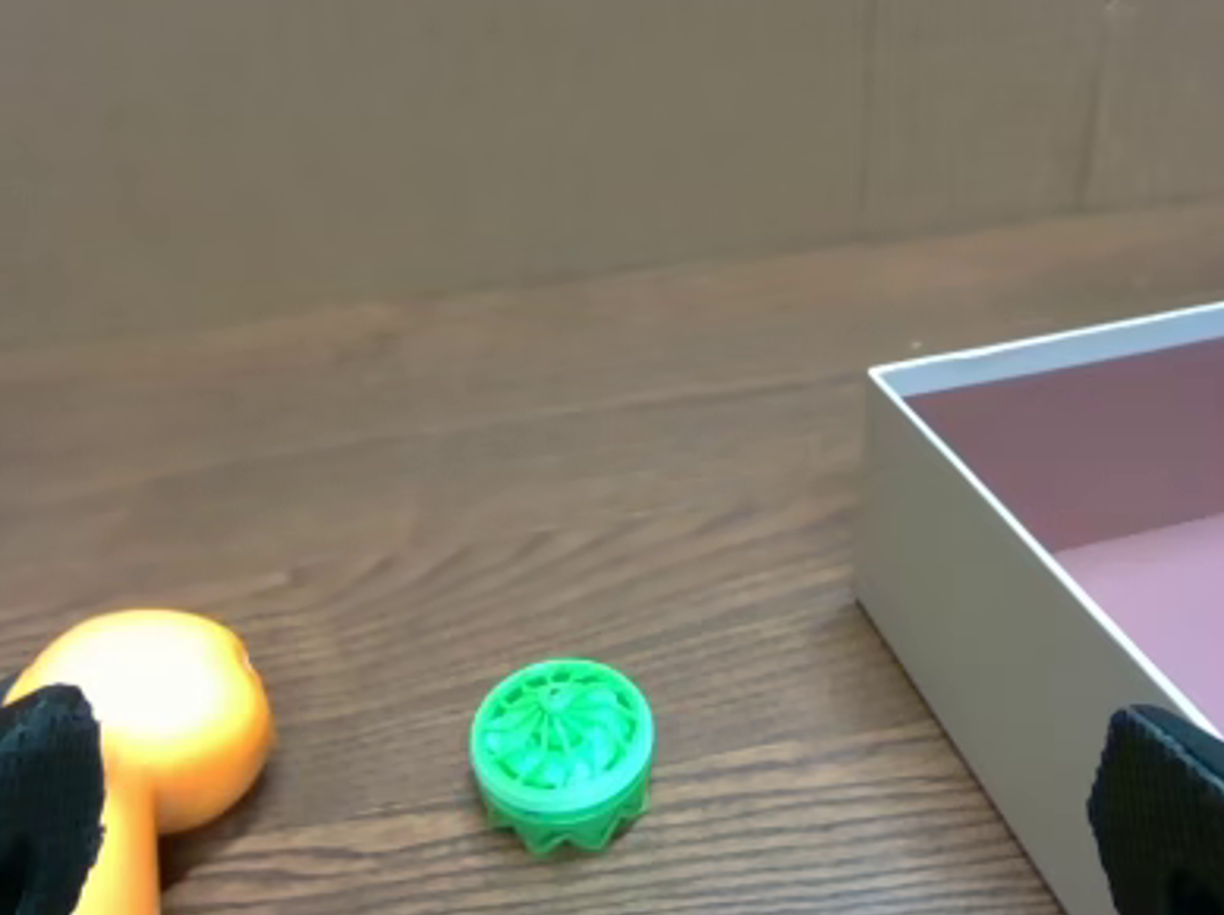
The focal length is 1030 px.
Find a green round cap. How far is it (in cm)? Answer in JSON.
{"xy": [561, 740], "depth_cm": 28.0}
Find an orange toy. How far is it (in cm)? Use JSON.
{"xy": [155, 661], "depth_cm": 27.2}
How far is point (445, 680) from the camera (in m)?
0.334
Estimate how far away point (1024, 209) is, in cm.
63.4
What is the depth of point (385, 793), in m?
0.297
